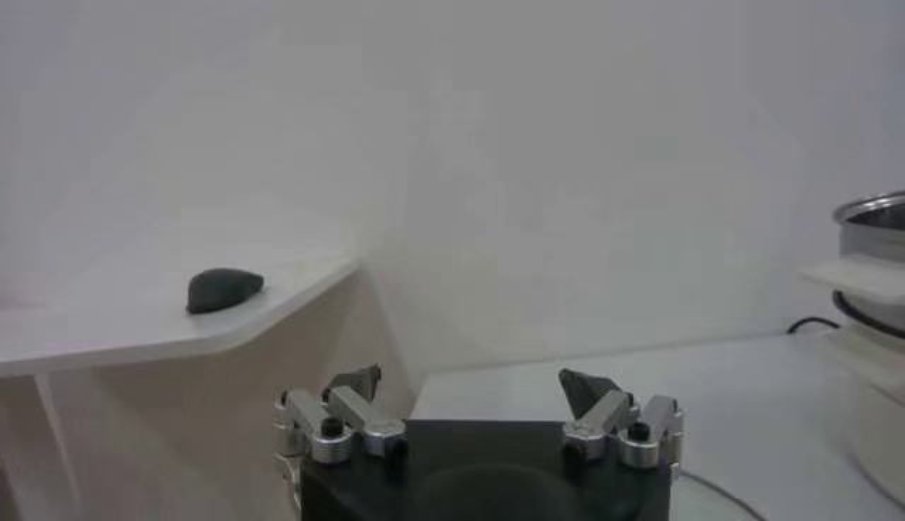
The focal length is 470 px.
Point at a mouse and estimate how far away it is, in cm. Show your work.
Position in the image: (221, 286)
Edges: (188, 294), (264, 281)
Size in the image = √((264 − 188)² + (294 − 281)²) = 77 px
Real size ≈ 8.7 cm
Distance from the camera = focal length × real size / size in the image = 470 × 8.7 / 77 = 53.1 cm
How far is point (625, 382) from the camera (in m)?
0.62
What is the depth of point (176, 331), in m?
0.43
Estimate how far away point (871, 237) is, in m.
0.33
